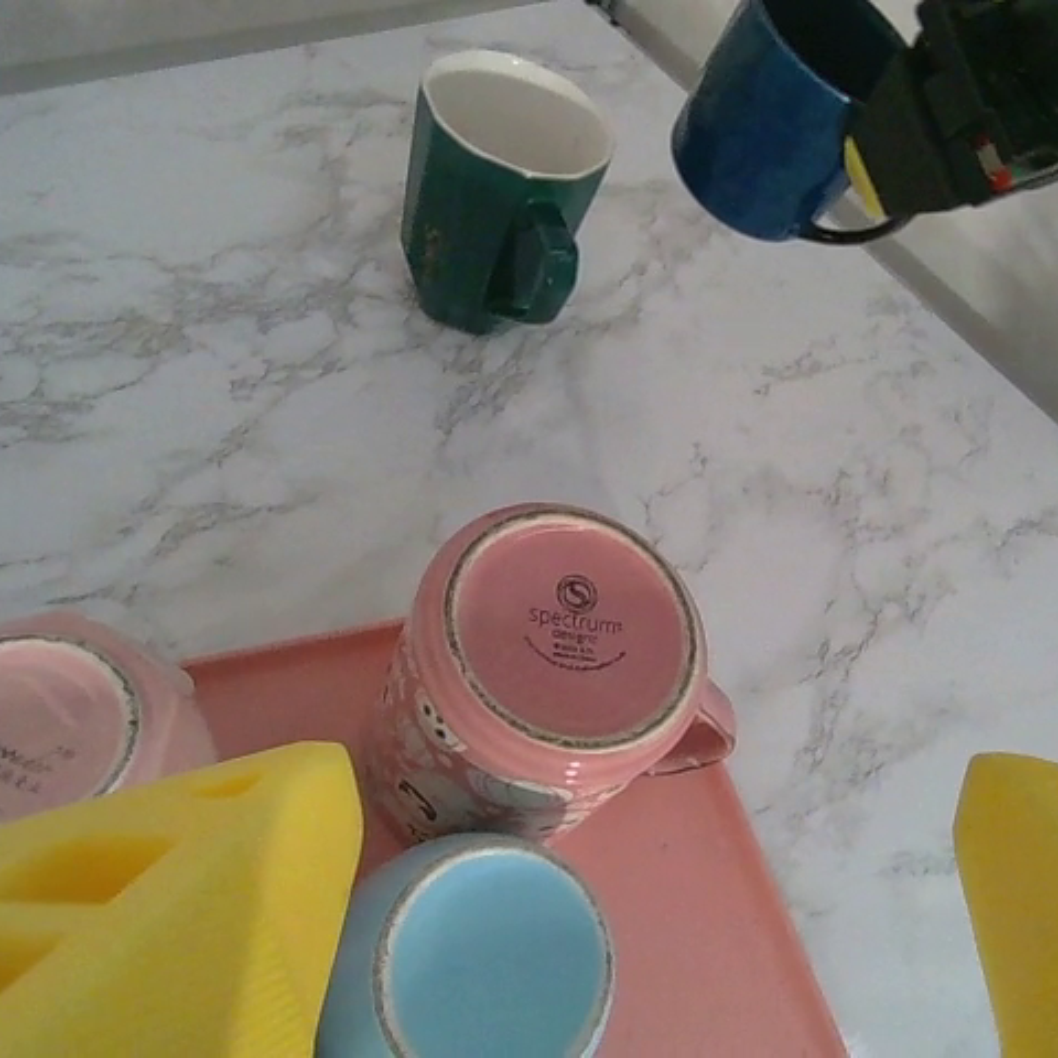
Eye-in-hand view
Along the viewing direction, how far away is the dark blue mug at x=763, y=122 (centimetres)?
35.8
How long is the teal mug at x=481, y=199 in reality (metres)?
0.124
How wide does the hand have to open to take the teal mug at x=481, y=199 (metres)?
0.083
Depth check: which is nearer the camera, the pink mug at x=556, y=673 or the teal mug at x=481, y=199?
pink mug
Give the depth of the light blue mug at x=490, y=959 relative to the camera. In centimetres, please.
20.1
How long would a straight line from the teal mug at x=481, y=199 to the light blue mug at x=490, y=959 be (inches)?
11.4
